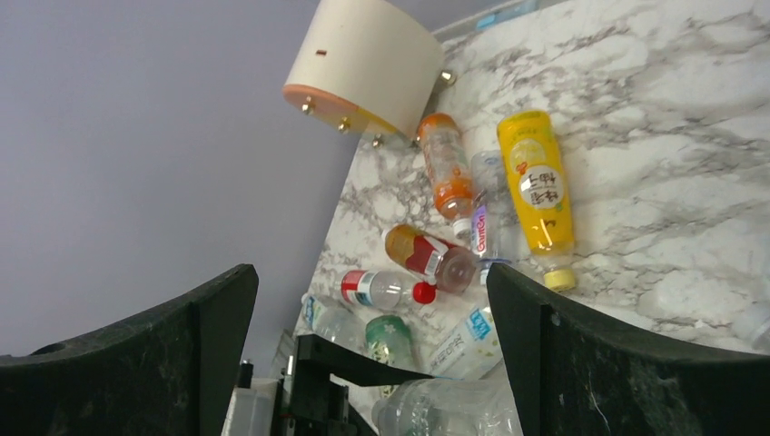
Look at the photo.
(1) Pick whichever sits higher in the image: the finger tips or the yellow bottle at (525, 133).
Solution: The yellow bottle at (525, 133)
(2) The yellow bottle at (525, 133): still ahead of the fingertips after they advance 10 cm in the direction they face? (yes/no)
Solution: Yes
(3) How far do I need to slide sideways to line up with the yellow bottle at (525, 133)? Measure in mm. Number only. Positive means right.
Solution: +174
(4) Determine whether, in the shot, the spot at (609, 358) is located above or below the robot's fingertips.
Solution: Below
